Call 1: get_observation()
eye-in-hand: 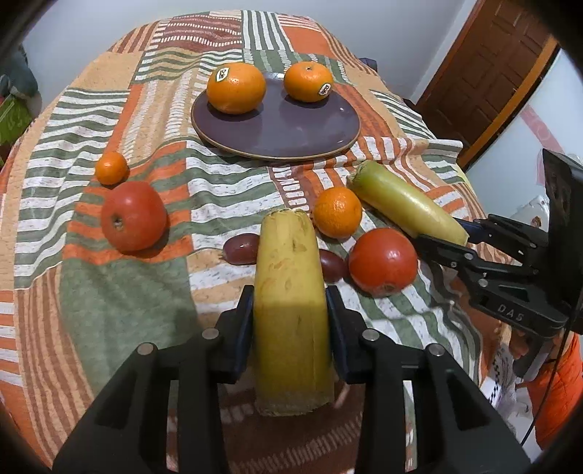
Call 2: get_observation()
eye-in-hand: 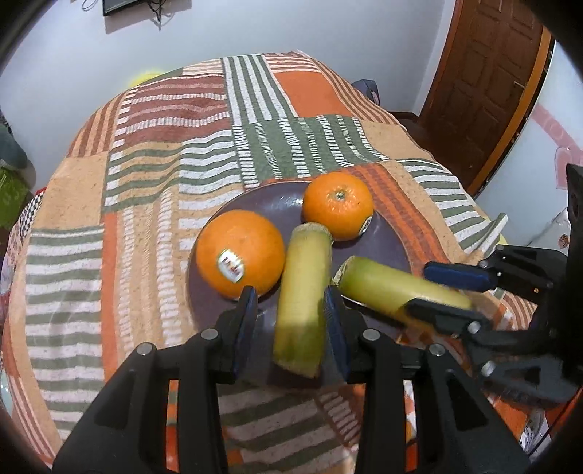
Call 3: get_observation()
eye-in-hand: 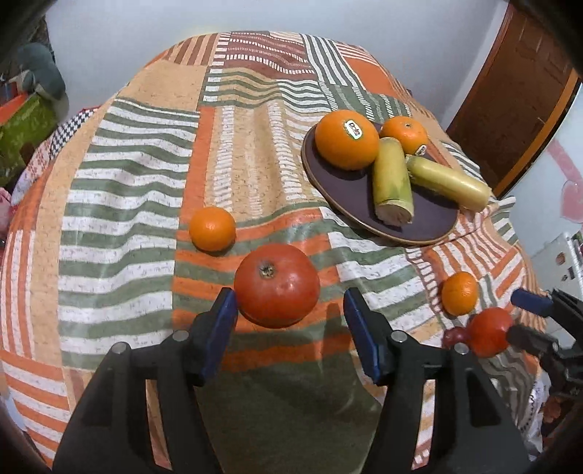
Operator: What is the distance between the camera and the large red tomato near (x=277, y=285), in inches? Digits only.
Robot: 4.3
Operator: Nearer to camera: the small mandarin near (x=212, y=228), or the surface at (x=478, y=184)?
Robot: small mandarin near (x=212, y=228)
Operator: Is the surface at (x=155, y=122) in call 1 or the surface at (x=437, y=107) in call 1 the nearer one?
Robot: surface at (x=155, y=122) in call 1
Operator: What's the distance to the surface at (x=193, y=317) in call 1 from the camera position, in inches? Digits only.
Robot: 4.4
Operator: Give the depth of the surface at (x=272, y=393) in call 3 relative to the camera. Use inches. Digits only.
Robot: 4.0
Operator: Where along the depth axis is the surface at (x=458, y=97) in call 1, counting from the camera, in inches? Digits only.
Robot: 49.2
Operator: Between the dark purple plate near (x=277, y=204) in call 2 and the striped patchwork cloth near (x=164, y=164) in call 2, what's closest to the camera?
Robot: dark purple plate
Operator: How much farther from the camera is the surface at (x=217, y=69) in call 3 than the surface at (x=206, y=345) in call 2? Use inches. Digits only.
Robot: 8.3
